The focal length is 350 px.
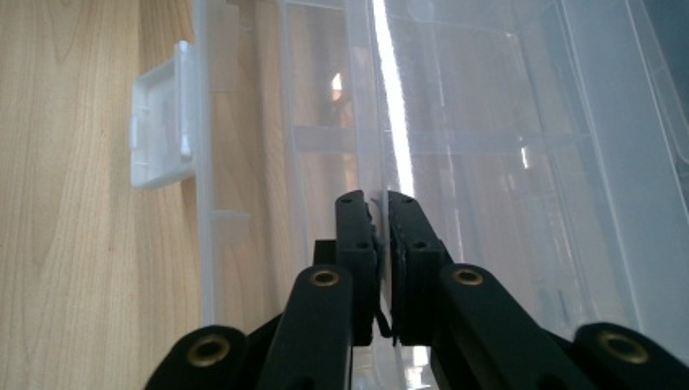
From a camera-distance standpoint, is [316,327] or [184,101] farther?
[184,101]

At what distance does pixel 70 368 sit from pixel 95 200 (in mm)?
103

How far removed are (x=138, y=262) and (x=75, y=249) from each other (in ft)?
0.126

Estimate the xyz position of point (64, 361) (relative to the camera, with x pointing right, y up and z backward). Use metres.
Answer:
(-0.167, -0.100, -0.210)

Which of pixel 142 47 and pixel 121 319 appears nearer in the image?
pixel 121 319

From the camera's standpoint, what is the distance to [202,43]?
0.607ft

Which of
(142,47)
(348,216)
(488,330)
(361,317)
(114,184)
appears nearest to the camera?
(488,330)

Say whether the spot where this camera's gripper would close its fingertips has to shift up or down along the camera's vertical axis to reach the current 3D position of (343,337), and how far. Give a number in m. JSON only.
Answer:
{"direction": "down", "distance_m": 0.017}

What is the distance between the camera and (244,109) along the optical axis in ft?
0.933

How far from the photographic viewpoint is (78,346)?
214mm

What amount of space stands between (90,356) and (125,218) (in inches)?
3.41

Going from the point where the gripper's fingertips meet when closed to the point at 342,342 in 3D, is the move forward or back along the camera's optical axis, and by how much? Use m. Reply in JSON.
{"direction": "back", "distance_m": 0.056}

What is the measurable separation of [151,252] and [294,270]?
99 mm

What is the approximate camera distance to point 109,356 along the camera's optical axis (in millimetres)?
217

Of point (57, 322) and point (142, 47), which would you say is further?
point (142, 47)

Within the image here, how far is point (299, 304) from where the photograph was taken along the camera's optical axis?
66 millimetres

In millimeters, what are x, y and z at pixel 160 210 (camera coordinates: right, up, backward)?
(-129, -11, -247)

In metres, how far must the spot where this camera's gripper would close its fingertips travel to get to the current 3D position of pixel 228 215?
0.084

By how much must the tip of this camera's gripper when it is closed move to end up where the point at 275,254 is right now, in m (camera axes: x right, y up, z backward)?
(-0.059, -0.038, -0.150)

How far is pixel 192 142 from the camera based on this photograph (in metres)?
0.170

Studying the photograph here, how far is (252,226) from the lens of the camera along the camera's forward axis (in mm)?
263

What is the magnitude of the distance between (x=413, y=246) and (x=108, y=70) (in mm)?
281

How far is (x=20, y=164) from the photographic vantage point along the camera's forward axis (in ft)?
0.750

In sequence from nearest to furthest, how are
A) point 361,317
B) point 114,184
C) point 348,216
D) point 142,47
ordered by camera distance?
point 361,317 < point 348,216 < point 114,184 < point 142,47

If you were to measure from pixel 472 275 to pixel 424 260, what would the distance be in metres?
0.011

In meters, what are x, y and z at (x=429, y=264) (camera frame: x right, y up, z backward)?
(0.020, -0.016, -0.081)

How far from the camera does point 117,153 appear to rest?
0.814ft
